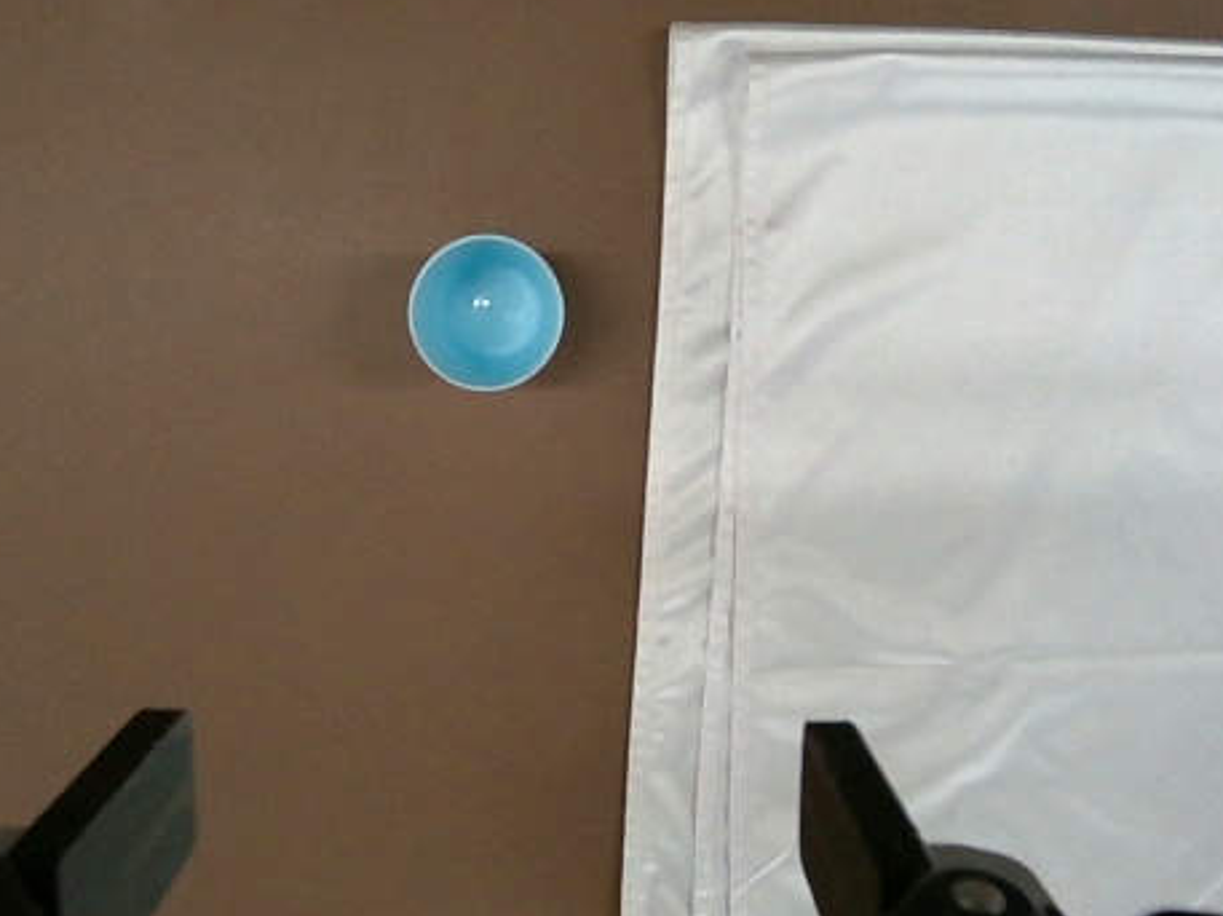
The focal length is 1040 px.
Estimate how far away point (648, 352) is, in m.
0.597
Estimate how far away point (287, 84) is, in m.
0.584
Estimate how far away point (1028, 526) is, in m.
0.606
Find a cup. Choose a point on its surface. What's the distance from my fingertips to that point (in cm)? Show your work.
Where the fingertips would meet: at (499, 768), depth ≈ 16.4 cm
Cup: at (485, 314), depth ≈ 59.1 cm
Forward = object depth - fingertip depth = 59.1 - 16.4 = 42.7 cm
Right of the fingertips ≈ -3.5 cm
Down from the fingertips ≈ -9.7 cm
Distance = √(forward² + right² + down²) = √(42.7² + (-3.5)² + (-9.7)²) = 43.9 cm
